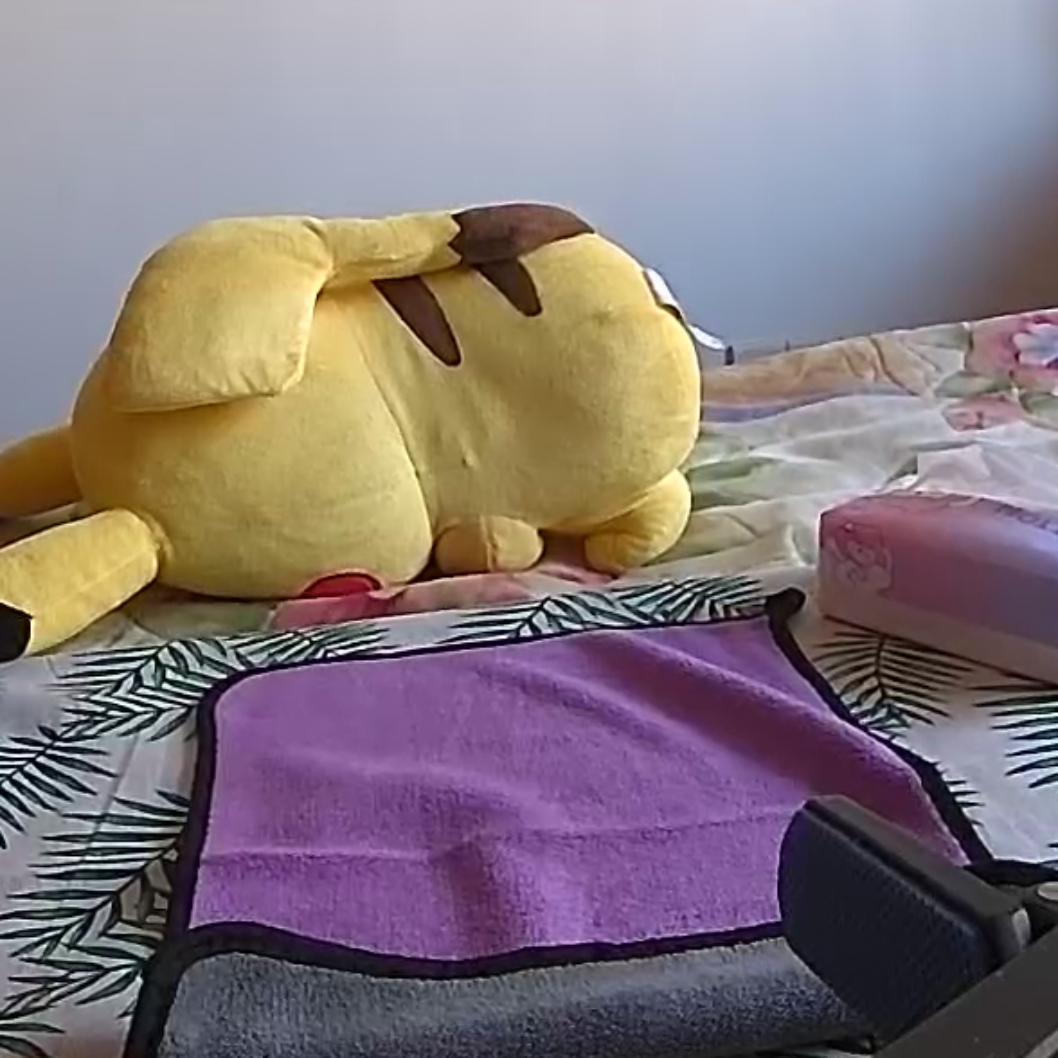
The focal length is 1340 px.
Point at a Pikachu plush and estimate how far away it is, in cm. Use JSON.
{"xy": [301, 402], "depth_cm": 75.2}
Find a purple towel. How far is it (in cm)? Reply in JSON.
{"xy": [439, 824], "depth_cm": 47.9}
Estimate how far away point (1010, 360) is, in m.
1.031
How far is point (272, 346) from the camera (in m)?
0.739
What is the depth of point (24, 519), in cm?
92.8
